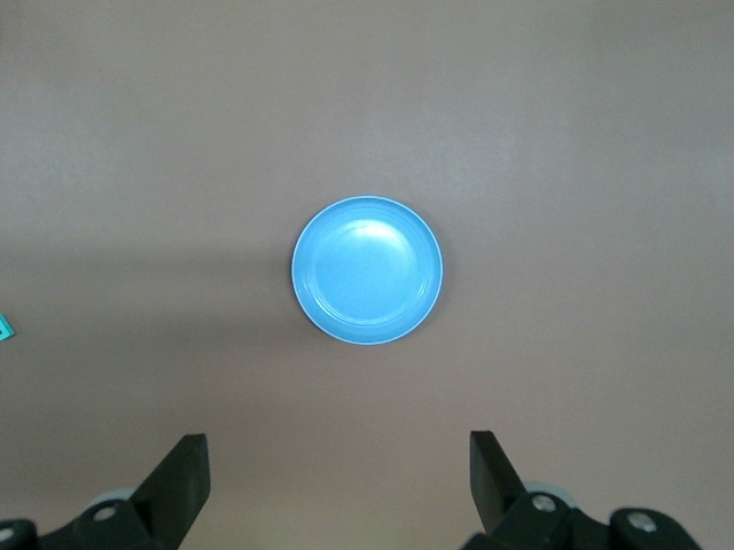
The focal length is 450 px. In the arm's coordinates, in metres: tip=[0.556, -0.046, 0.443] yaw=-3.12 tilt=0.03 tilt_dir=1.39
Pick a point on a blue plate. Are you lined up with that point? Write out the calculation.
Blue plate: pixel (368, 266)
Spot straight below the gripper: (360, 273)
Offset right in the picture: about 0.011 m
Offset up in the picture: about 0.010 m
Picture right, in the arm's axes = (cos(yaw), sin(yaw)) = (cos(-3.12), sin(-3.12)) = (-1.000, -0.022)
Picture up, in the arm's axes = (-sin(yaw), cos(yaw)) = (0.022, -1.000)
Move = offset right * picture right + offset up * picture up = 0.011 * (-1.000, -0.022) + 0.010 * (0.022, -1.000) = (-0.011, -0.010) m
Target = tip + move = (0.556, -0.046) + (-0.011, -0.010) = (0.545, -0.056) m
Distance to move = sqrt((-0.011)^2 + (-0.010)^2) = 0.015 m
Lined up (within 0.02 m)? 0.015 < 0.02, so yes
